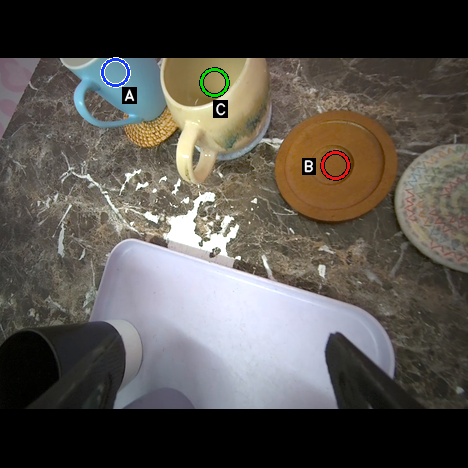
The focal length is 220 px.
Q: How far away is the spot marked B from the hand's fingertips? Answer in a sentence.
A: Measured at the fingertips, my distance to the spot marked B is 199 mm.
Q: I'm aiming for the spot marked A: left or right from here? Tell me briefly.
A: The spot marked A lies to the gripper's left.
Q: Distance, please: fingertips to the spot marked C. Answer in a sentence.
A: The gap from the gripper tips to the spot marked C is around 245 mm.
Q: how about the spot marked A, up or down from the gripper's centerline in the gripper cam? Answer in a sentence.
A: Judging by the wrist camera, the tool tip reaches alignment with the spot marked A by moving up.
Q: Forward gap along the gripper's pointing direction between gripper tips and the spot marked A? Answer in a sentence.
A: Depth-wise, along the approach, the spot marked A lies in front of the fingers by 211 mm.
